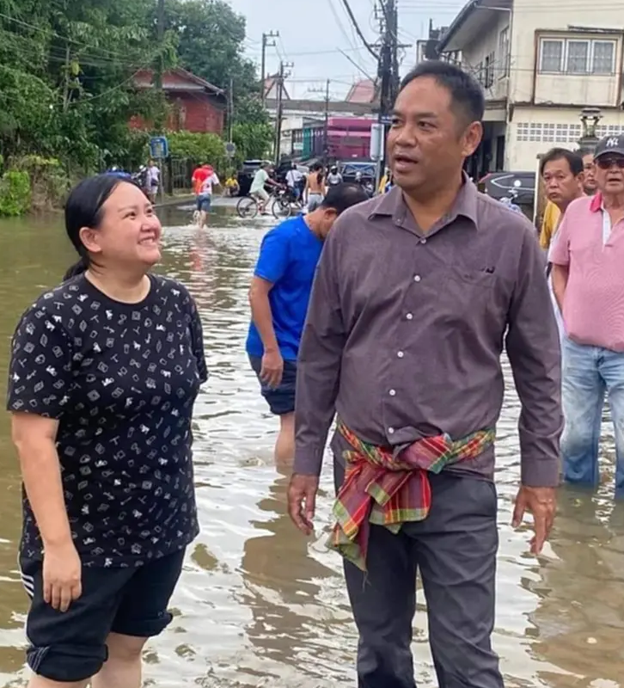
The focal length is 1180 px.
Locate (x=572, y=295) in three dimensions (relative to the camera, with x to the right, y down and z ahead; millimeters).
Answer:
(1312, -244, 5951)

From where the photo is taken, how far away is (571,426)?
6271mm

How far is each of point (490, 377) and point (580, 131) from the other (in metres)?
38.5

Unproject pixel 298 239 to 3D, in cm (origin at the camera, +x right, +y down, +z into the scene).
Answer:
(-7, -51, 573)

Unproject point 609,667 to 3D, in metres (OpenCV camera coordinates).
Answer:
(1.07, 1.17, 4.25)

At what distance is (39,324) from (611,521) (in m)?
3.83

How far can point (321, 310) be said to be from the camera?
3.35m

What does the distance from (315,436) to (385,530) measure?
0.35 meters

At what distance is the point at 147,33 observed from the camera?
40871 mm

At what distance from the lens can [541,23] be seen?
39236 millimetres

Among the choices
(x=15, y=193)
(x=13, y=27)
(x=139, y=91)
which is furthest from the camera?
(x=139, y=91)

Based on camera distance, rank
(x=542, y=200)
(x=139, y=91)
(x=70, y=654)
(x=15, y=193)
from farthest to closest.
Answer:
(x=139, y=91)
(x=15, y=193)
(x=542, y=200)
(x=70, y=654)

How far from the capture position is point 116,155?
41.8m

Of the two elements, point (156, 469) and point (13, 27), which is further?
point (13, 27)

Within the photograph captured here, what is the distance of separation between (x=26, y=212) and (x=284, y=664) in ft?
90.5

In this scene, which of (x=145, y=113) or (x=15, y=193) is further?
(x=145, y=113)

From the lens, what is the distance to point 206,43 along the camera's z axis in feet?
233

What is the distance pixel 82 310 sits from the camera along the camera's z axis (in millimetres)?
3051

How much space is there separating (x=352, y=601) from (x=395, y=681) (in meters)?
0.31

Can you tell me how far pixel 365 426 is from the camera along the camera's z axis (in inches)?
127

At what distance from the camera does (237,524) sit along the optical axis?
5.74m

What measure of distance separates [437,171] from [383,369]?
21.7 inches

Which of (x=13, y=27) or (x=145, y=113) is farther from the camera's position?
(x=145, y=113)
